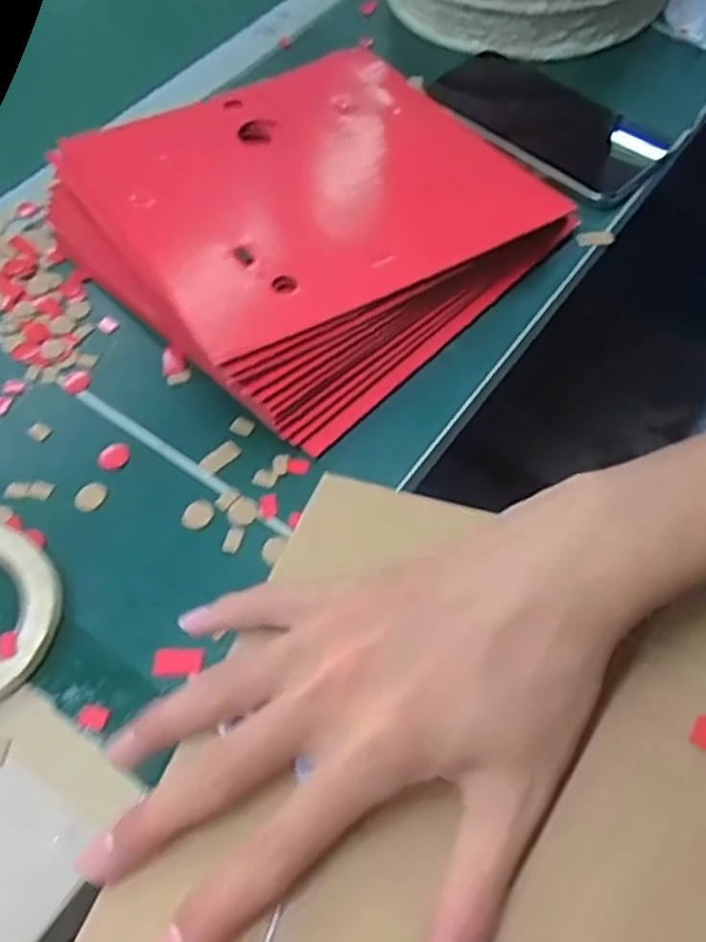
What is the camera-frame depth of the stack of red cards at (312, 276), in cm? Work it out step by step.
Edge pixels: (63, 139), (376, 406)
Actual size across the view ≈ 24.4 cm
Size in the image = √((376 − 63)² + (406 − 139)²) = 411 px
Focal length ≈ 720 px
Depth = focal length × actual size / size in the image = 720 × 24.4 / 411 = 42.7 cm
